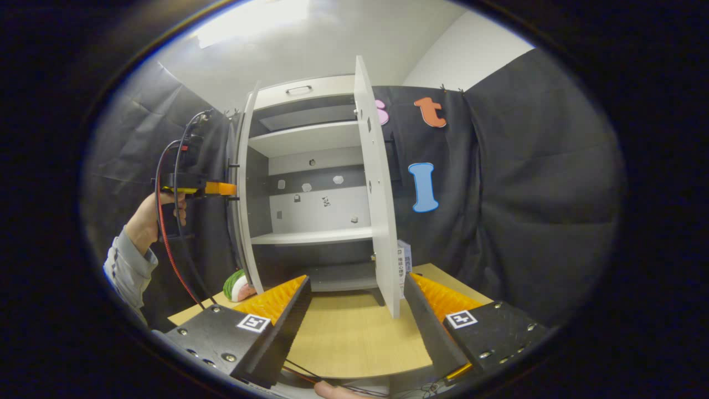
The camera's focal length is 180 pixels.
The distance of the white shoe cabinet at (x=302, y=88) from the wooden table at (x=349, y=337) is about 41 inches.
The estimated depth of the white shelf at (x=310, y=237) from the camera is 23 inches.
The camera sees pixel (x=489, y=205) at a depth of 33 inches.
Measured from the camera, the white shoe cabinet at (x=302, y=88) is 23 inches away.
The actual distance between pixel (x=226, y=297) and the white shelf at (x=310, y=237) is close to 24 inches.
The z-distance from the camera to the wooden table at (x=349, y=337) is 15 inches.
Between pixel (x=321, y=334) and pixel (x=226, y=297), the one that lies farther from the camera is pixel (x=226, y=297).
